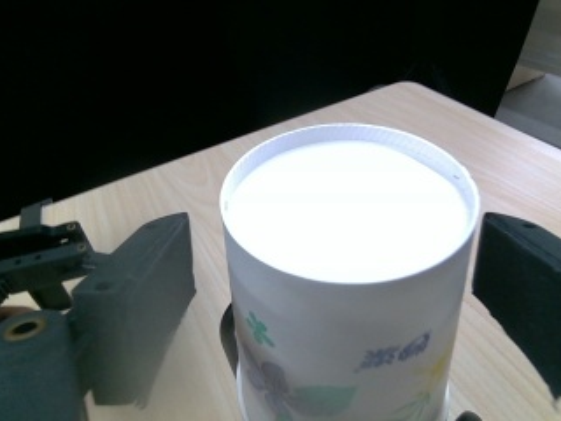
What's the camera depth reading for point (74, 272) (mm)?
226
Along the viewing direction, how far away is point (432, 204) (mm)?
84
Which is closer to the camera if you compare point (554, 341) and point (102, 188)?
point (554, 341)
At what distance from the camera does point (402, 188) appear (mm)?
90
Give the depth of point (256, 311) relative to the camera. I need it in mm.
85
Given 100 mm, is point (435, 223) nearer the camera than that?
yep
